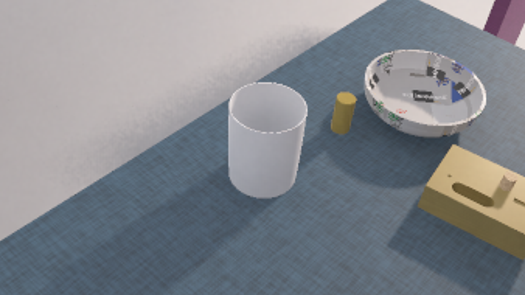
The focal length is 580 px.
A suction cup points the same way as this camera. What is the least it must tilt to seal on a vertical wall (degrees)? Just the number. 44
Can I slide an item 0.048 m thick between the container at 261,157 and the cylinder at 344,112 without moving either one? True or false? true
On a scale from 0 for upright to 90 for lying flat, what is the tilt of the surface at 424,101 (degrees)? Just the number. 90
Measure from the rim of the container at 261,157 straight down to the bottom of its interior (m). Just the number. 0.108
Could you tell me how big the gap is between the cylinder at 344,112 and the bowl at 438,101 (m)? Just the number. 0.029
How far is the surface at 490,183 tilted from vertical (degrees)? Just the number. 90
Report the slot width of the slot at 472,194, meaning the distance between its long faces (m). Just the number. 0.020
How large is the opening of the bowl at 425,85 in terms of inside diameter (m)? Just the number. 0.169
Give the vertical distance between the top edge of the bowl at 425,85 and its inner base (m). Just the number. 0.046
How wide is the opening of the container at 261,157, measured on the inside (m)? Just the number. 0.091
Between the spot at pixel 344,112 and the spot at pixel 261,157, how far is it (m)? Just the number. 0.177
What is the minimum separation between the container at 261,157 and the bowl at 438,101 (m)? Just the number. 0.142
